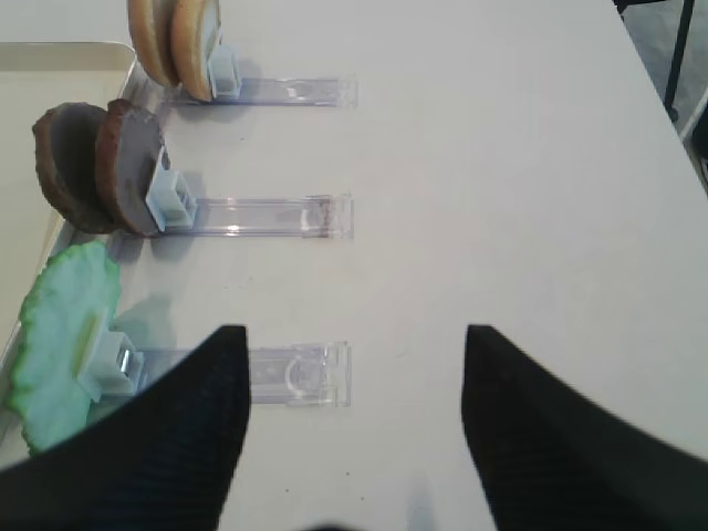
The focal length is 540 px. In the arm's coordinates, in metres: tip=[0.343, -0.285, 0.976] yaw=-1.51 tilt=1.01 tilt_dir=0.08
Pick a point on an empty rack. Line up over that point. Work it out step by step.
Empty rack: pixel (300, 375)
Spot straight below the gripper: (363, 516)
Error right in the image ≈ -0.035 m
Error up in the image ≈ 0.071 m
Image right, in the arm's axes = (cos(yaw), sin(yaw)) = (cos(-1.51), sin(-1.51)) = (0.061, -0.998)
Image up, in the arm's axes = (-sin(yaw), cos(yaw)) = (0.998, 0.061)
Move = error right * image right + error up * image up = -0.035 * (0.061, -0.998) + 0.071 * (0.998, 0.061) = (0.069, 0.039) m
Target = tip + move = (0.343, -0.285) + (0.069, 0.039) = (0.412, -0.246) m
Length of the move = sqrt(0.069^2 + 0.039^2) = 0.079 m
Lined up before the move (within 0.02 m)? 0.079 >= 0.02, so no
